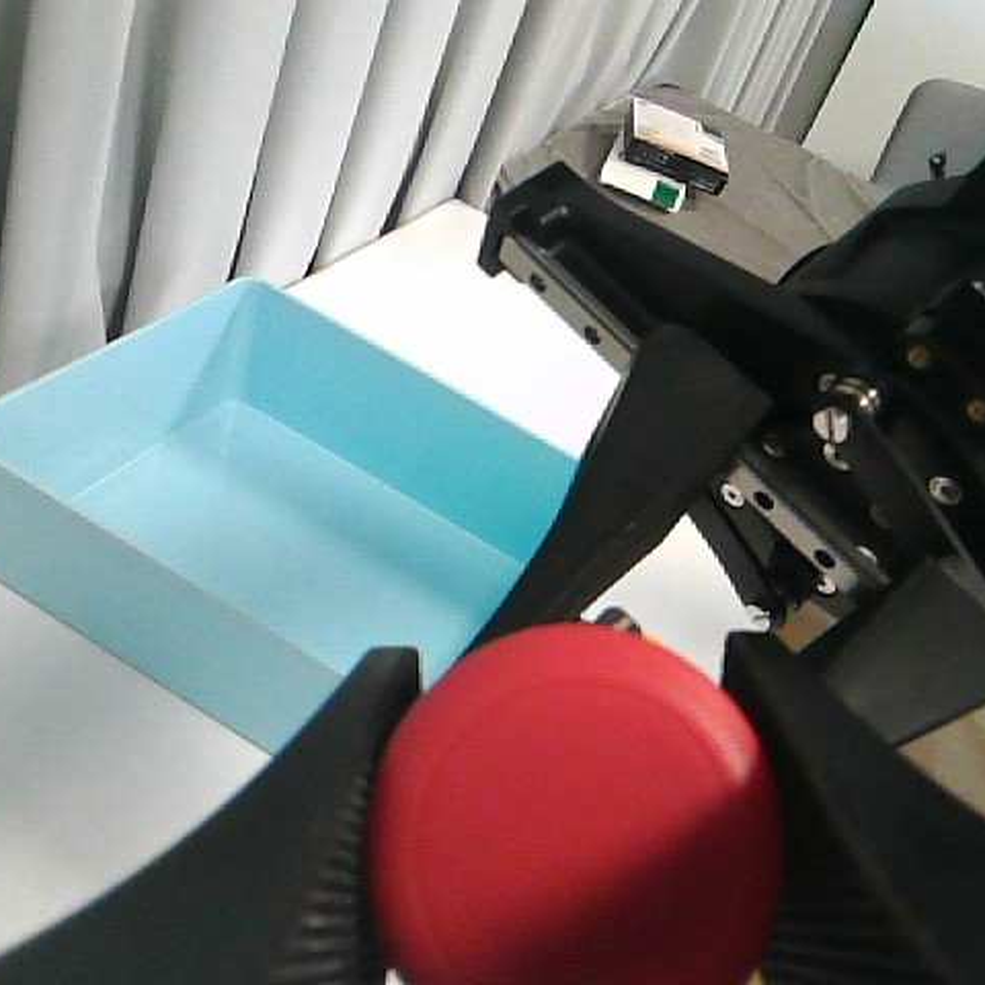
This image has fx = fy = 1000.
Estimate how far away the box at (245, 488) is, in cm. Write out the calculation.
Physical span ≈ 24.7 cm
Endpoints: (135, 664), (345, 331)
Span in pixels = √((345 − 135)² + (664 − 331)²) = 394 px
Distance from the camera = focal length × physical span / span in pixels = 1000 × 24.7 / 394 = 62.7 cm
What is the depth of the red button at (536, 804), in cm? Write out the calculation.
Physical span ≈ 3.6 cm
Endpoints: (374, 804), (776, 804)
Span in pixels = 776 − 374 = 402 px
Distance from the camera = focal length × physical span / span in pixels = 1000 × 3.6 / 402 = 9.0 cm
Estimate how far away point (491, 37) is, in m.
0.910
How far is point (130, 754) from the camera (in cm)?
50.5
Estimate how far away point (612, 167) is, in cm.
124.2
